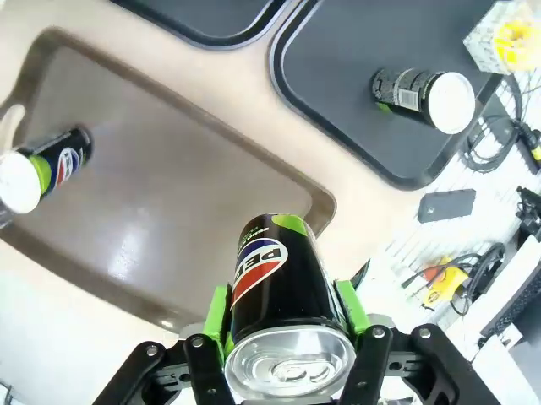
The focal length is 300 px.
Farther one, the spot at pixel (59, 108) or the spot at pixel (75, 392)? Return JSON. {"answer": "spot at pixel (75, 392)"}
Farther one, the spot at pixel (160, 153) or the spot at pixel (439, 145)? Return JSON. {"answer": "spot at pixel (439, 145)"}
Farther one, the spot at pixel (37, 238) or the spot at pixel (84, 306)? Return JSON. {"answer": "spot at pixel (84, 306)"}
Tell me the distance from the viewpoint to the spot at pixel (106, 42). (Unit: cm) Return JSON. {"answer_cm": 24.0}
